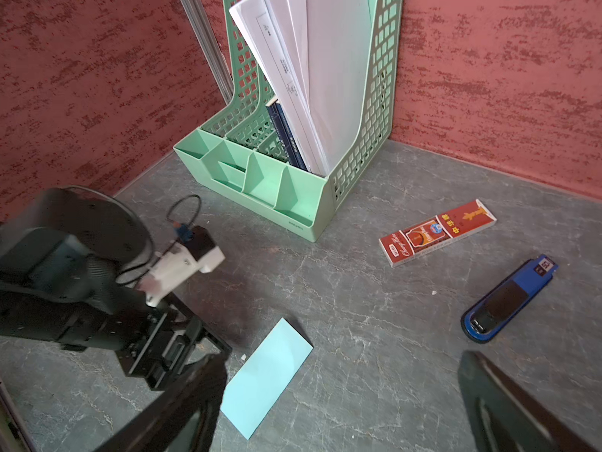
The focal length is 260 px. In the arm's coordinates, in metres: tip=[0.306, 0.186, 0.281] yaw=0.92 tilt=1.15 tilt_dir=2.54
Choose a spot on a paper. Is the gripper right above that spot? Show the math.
Paper: pixel (267, 377)
Spot straight below the gripper: (365, 420)
Offset right in the picture ≈ -0.126 m
Offset up in the picture ≈ 0.042 m
Picture right, in the arm's axes = (cos(yaw), sin(yaw)) = (cos(0.92), sin(0.92)) = (0.606, 0.796)
Picture up, in the arm's axes = (-sin(yaw), cos(yaw)) = (-0.796, 0.606)
Move = offset right × picture right + offset up × picture up = -0.126 × (0.606, 0.796) + 0.042 × (-0.796, 0.606) = (-0.110, -0.075) m
New position = tip + move = (0.306, 0.186) + (-0.110, -0.075) = (0.196, 0.111) m
Length of the move = √((-0.110)² + (-0.075)²) = 0.133 m
Lined up (within 0.02 m)? 0.133 ≥ 0.02, so no
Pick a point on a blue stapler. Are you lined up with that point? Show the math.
Blue stapler: pixel (510, 300)
Spot straight below the gripper: (365, 420)
Offset right in the picture ≈ 0.185 m
Offset up in the picture ≈ 0.108 m
Picture right, in the arm's axes = (cos(yaw), sin(yaw)) = (cos(0.92), sin(0.92)) = (0.606, 0.796)
Picture up, in the arm's axes = (-sin(yaw), cos(yaw)) = (-0.796, 0.606)
Move = offset right × picture right + offset up × picture up = 0.185 × (0.606, 0.796) + 0.108 × (-0.796, 0.606) = (0.026, 0.213) m
New position = tip + move = (0.306, 0.186) + (0.026, 0.213) = (0.332, 0.399) m
Length of the move = √(0.026² + 0.213²) = 0.215 m
Lined up (within 0.02 m)? 0.215 ≥ 0.02, so no
